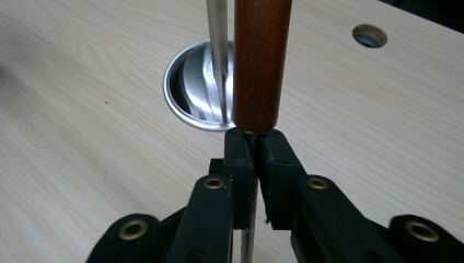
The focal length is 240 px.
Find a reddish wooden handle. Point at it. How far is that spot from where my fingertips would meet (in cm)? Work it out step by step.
Where the fingertips would meet: at (250, 145), depth ≈ 11.2 cm
Reddish wooden handle: at (262, 14), depth ≈ 7.3 cm
Ahead = object depth − fingertip depth = 7.3 − 11.2 = -3.9 cm
Right of the fingertips ≈ 0.1 cm
Down from the fingertips ≈ -4.2 cm
Straight-line distance = √(ahead² + right² + down²) = √((-3.9)² + 0.1² + (-4.2)²) = 5.7 cm
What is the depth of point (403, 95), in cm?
29.7
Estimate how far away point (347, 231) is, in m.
0.054
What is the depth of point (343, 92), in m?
0.299
